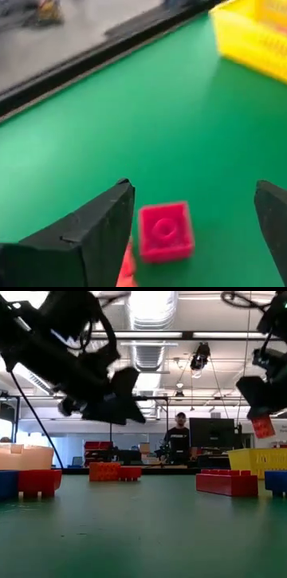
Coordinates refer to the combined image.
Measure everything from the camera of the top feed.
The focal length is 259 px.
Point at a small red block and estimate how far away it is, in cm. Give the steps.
Location: (165, 231)
Endpoints: (162, 205), (167, 262)
Span in pixels = √((167 − 162)² + (262 − 205)²) = 57 px
Real span ≈ 4.1 cm
Depth = focal length × real span ÷ span in pixels = 259 × 4.1 ÷ 57 = 18.6 cm
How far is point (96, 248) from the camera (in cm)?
6.7
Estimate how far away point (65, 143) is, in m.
0.265
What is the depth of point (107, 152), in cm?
25.4
